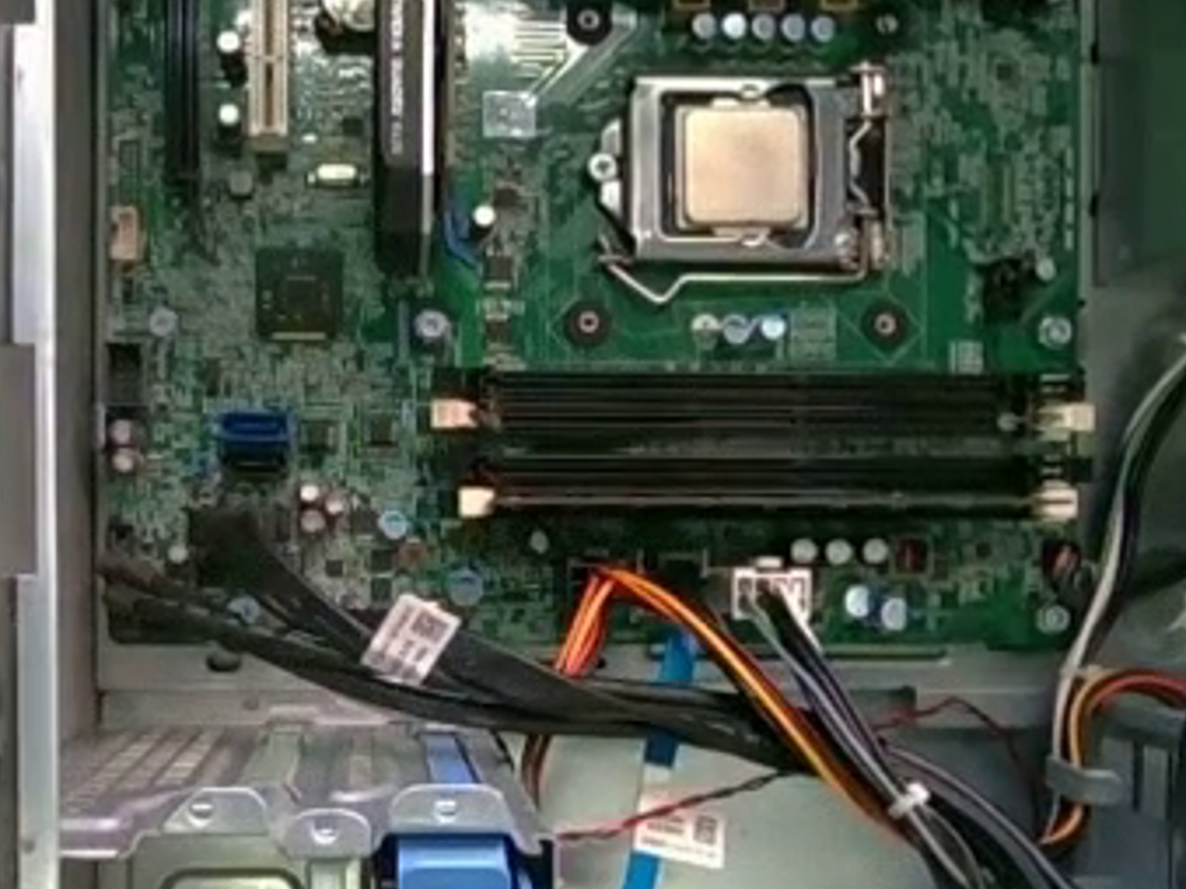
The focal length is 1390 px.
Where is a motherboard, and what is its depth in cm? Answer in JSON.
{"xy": [596, 92], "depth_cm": 34.2}
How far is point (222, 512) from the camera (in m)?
0.303
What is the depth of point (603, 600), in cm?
31.2
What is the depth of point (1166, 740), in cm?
30.0
